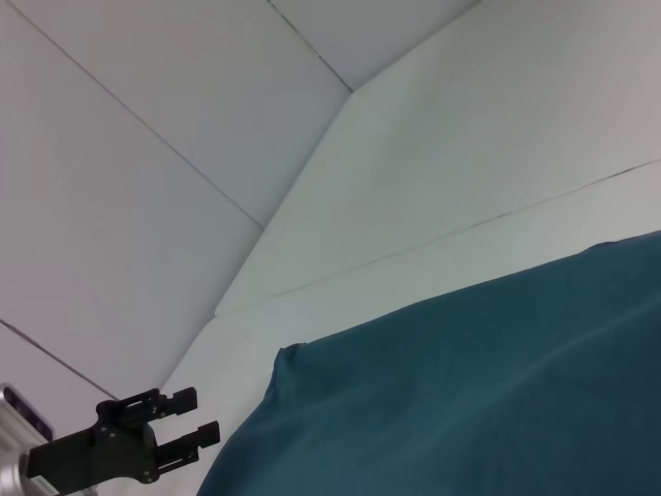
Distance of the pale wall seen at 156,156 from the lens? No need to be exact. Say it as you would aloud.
Forty-two inches.

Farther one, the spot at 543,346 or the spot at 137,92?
The spot at 137,92.

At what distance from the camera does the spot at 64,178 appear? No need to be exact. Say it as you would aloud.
Thirty-nine inches.

